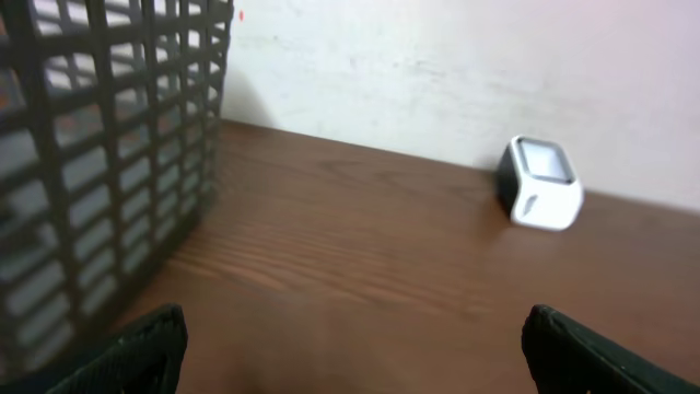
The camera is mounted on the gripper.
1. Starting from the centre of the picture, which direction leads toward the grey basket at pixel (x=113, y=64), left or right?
left
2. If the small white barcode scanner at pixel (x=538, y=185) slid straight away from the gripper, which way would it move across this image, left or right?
right
